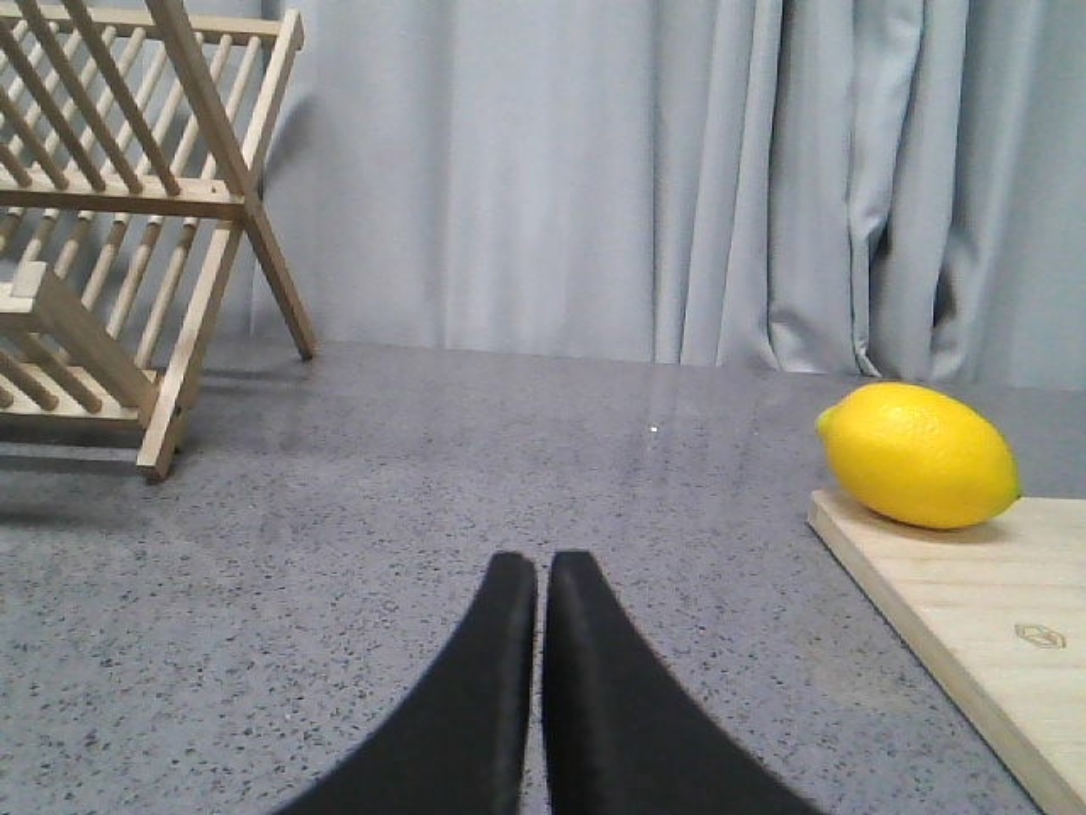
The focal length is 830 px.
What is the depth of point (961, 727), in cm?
28.8
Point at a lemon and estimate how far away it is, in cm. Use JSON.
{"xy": [913, 454], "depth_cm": 37.8}
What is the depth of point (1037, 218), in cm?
76.8
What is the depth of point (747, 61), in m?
0.702
